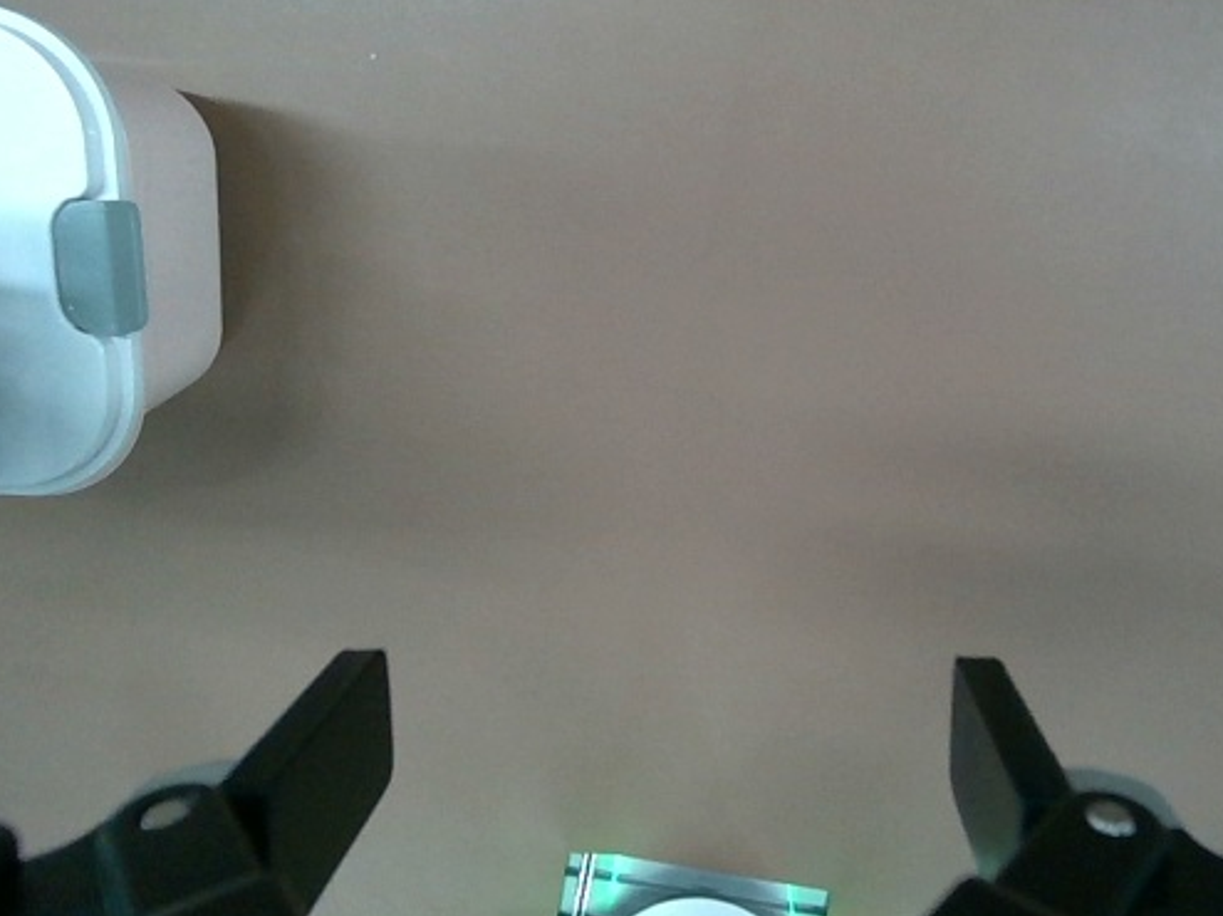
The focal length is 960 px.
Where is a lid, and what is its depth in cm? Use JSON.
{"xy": [48, 315], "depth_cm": 45.4}
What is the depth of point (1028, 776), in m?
0.115
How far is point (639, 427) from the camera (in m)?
0.630
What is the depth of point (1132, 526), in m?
0.645
